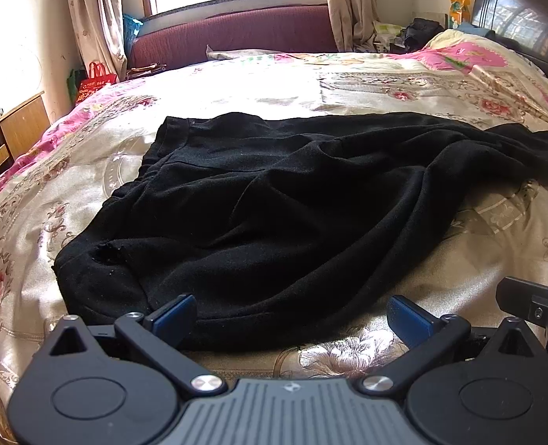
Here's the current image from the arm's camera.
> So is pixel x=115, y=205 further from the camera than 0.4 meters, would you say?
nope
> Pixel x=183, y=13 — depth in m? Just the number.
1.806
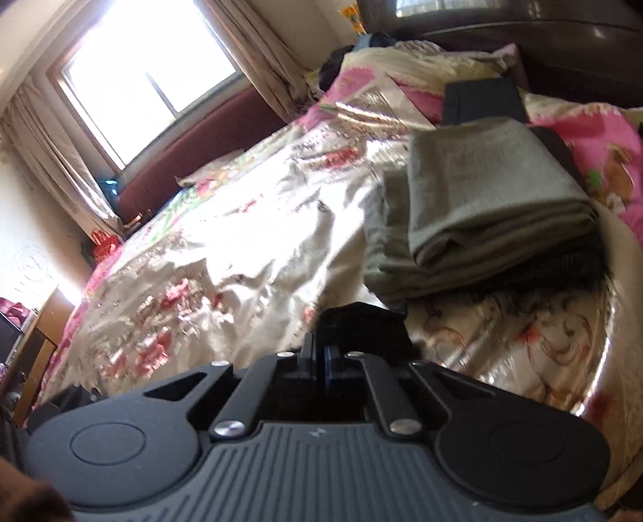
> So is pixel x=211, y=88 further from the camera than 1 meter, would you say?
yep
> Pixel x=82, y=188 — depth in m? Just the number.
1.958
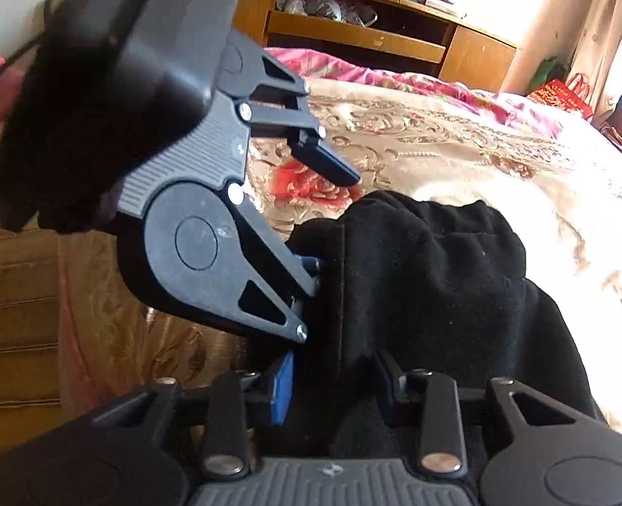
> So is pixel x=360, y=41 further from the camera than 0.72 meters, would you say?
yep
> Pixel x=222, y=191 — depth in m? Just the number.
0.126
